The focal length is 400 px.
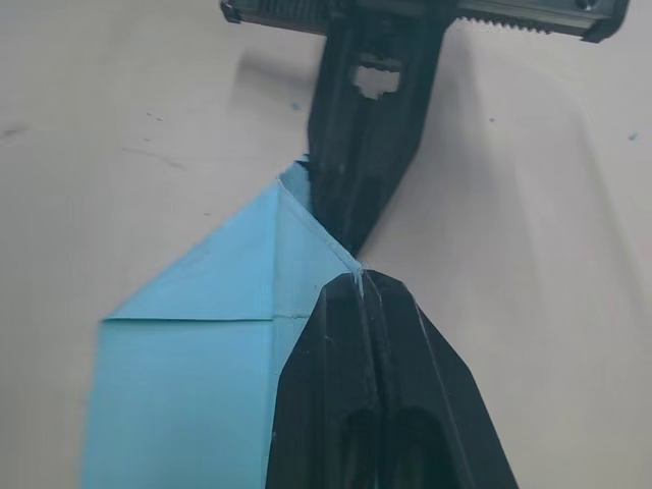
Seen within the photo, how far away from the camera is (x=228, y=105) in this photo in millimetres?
147

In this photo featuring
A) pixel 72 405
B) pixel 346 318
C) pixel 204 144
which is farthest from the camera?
pixel 204 144

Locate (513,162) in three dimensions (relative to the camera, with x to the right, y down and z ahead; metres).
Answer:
(0.078, -0.033, 0.165)

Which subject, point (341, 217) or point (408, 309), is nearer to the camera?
point (408, 309)

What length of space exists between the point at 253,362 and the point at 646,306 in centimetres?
14.9

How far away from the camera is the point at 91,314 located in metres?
0.109

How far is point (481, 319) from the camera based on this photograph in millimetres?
132

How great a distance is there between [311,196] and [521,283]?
83 millimetres

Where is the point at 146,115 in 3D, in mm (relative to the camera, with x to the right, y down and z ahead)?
(-63, -45, 139)

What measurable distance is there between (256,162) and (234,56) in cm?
5.3

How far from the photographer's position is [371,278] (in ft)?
0.284

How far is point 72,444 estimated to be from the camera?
9.7 centimetres

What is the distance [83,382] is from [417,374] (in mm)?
88

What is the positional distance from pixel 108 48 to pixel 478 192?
0.496ft

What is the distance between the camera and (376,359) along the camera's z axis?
65 millimetres

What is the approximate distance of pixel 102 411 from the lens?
99 mm

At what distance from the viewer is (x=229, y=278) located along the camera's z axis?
0.111 metres

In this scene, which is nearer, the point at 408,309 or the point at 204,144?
the point at 408,309

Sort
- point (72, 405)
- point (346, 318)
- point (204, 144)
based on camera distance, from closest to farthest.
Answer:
point (346, 318), point (72, 405), point (204, 144)

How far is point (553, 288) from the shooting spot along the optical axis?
0.143 metres

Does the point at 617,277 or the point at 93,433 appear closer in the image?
the point at 93,433

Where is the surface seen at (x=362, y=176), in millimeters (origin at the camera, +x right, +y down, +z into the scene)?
(10, -18, 111)
